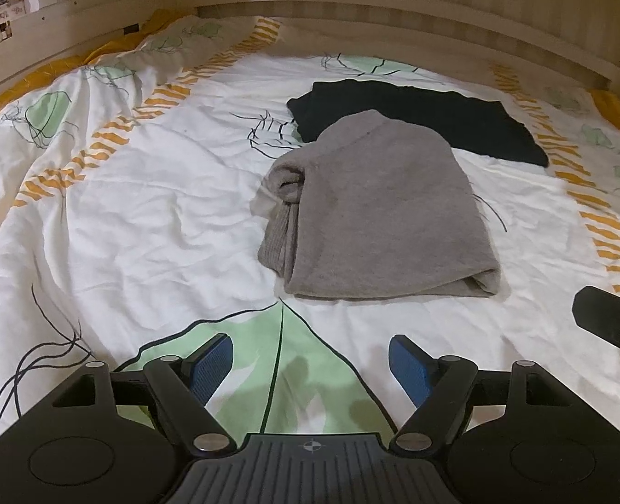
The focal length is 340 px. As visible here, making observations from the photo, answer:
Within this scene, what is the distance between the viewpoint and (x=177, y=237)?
33.2 centimetres

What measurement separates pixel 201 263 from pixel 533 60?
131.8cm

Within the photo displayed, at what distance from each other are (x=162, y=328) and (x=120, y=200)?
217 millimetres

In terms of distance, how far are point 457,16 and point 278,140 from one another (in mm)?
956

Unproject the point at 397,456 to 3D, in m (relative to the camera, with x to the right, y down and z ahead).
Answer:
(0.017, 0.040, 0.057)

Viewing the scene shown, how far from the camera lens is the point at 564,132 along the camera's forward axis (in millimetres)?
613

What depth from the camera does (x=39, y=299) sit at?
0.216 m

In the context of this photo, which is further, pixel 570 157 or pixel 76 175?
pixel 570 157

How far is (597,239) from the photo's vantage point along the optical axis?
354mm

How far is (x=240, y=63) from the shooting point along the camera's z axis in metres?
0.807

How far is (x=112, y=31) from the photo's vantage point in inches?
32.43

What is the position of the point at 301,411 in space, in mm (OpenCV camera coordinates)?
(-6, 104, 208)

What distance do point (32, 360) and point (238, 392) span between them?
14.3cm

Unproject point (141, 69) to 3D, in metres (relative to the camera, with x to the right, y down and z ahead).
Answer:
(-0.420, -0.460, 0.695)

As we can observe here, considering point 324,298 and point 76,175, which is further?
point 76,175

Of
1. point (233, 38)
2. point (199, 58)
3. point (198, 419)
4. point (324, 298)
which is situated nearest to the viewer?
point (198, 419)

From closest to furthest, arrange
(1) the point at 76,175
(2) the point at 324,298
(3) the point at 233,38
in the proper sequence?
(2) the point at 324,298, (1) the point at 76,175, (3) the point at 233,38

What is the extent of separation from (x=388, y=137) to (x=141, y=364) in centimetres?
34.7

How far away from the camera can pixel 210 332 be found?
0.821 feet

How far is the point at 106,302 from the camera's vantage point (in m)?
0.265

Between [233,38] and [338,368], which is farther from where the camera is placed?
[233,38]

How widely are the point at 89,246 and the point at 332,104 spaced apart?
1.496 ft

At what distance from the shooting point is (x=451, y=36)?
0.977 metres
